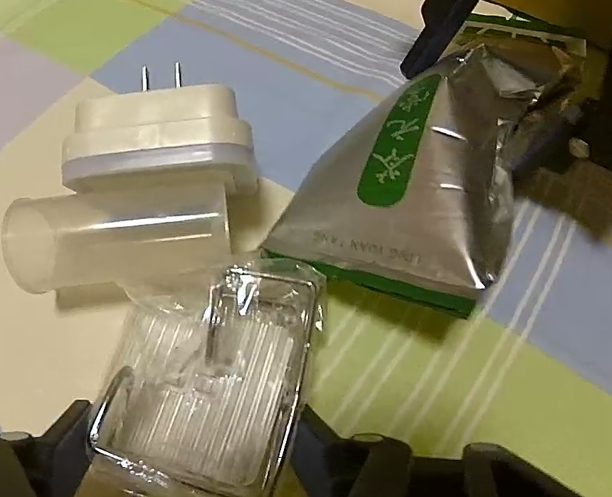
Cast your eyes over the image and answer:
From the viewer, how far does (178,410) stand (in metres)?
0.142

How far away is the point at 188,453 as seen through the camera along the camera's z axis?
5.32 inches

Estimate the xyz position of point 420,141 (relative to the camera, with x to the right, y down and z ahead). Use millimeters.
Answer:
(42, -38, 186)

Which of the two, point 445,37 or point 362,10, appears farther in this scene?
point 362,10

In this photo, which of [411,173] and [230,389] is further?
[411,173]

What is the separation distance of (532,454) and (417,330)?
6.2cm

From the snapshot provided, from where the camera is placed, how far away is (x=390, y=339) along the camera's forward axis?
18.6 centimetres

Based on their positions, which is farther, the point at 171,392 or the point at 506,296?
the point at 506,296

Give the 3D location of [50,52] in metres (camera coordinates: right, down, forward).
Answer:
(-0.147, -0.121, 0.278)

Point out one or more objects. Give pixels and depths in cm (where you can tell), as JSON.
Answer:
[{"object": "white plug", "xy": [158, 141], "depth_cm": 15.6}, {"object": "clear plastic case", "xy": [208, 389]}]

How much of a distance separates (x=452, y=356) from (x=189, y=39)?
21.6 cm

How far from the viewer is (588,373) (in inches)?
7.02

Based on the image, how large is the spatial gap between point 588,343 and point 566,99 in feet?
0.324

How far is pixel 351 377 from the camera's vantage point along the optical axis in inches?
6.99

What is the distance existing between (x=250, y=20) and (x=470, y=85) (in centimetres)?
14.8

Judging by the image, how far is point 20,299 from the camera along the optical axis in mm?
189

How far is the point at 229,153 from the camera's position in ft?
0.534

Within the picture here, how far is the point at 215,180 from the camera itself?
0.542 ft
